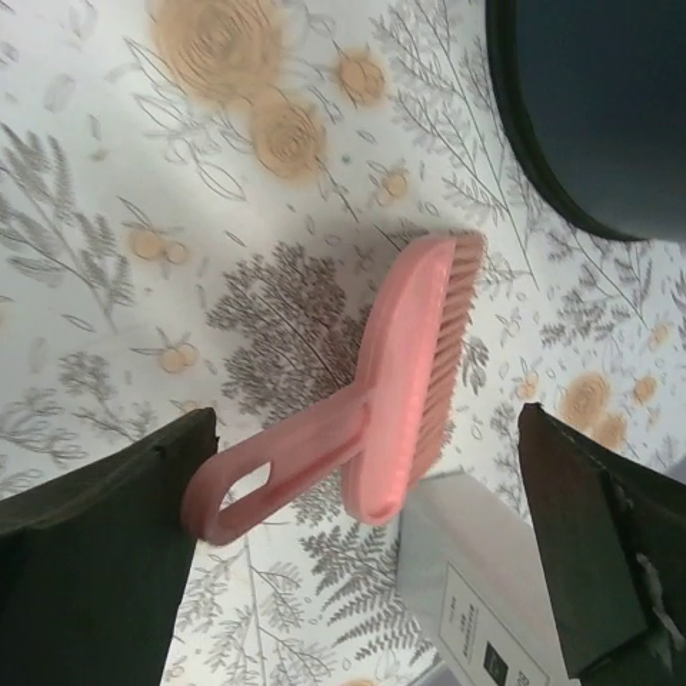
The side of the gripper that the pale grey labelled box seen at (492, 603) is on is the right.
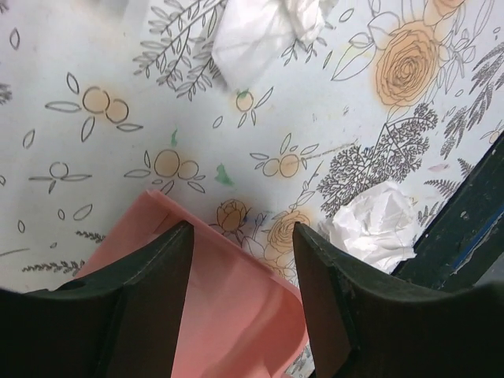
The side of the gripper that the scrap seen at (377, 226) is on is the right.
